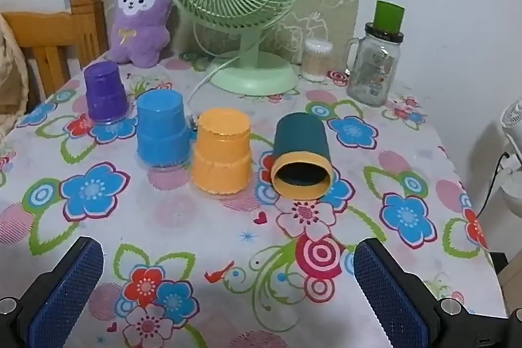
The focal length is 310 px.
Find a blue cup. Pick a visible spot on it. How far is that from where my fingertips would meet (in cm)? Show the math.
Where the fingertips would meet: at (230, 237), depth ~ 12.9 cm
Blue cup: at (163, 132), depth ~ 33.5 cm
Ahead = object depth - fingertip depth = 33.5 - 12.9 = 20.6 cm
Right of the fingertips ~ -7.2 cm
Down from the fingertips ~ -5.9 cm
Straight-line distance = sqrt(ahead**2 + right**2 + down**2) = sqrt(20.6**2 + (-7.2)**2 + (-5.9)**2) = 22.6 cm
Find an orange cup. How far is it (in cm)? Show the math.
Position in the image: (219, 158)
Opposite edges: (221, 107), (221, 194)
Apparent size = 194 - 107 = 87 px
Physical size ~ 9.1 cm
Depth = focal length * physical size / apparent size = 310 * 9.1 / 87 = 32.4 cm
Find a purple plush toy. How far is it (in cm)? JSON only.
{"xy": [138, 14], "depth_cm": 53.7}
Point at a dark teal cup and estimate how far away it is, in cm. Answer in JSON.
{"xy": [302, 156], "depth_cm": 30.5}
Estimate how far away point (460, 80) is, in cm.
56.4
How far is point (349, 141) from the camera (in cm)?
42.5
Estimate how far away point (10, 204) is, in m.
0.302
